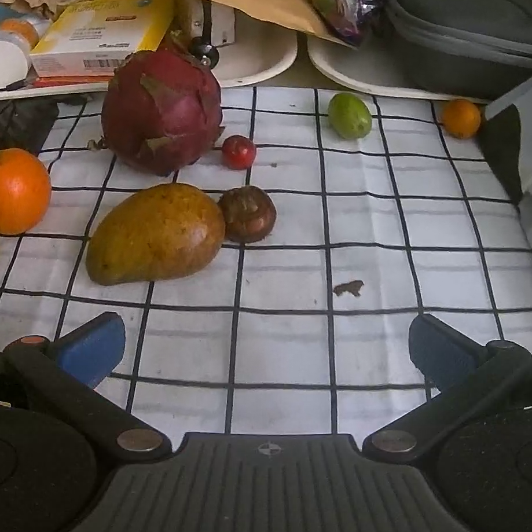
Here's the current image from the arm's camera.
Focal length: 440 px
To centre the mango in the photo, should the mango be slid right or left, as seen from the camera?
Right

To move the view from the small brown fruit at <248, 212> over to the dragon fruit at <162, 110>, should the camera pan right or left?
Left

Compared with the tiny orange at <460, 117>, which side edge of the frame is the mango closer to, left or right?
Left

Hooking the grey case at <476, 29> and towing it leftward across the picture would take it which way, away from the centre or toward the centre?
Toward the centre

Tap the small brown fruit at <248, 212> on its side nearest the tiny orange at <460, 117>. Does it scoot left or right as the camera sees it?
Left

